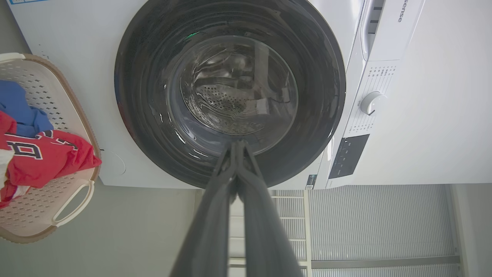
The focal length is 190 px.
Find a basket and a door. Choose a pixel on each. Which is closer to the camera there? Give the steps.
Basket: at (49, 95), depth ≈ 37.6 cm
Door: at (230, 84), depth ≈ 46.5 cm
Comparison: 37.6 < 46.5
Answer: basket
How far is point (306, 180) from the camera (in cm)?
58.5
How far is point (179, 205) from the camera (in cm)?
136.2
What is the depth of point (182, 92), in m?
0.47
